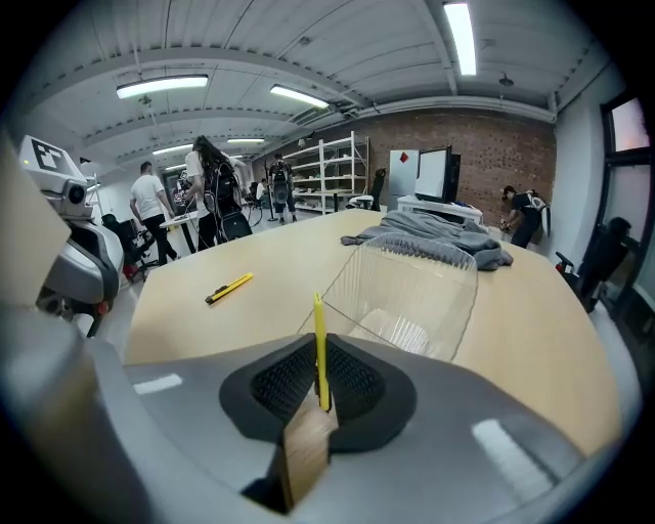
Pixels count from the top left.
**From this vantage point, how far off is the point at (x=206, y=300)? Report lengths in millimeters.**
~223 mm

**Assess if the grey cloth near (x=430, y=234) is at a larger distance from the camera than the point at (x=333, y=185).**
no

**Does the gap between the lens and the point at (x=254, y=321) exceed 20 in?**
no

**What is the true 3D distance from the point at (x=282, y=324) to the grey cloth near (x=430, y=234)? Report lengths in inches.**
~18 in

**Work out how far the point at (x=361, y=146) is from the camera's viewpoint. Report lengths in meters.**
~3.32 m

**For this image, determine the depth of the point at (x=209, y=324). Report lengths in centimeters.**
~19 cm

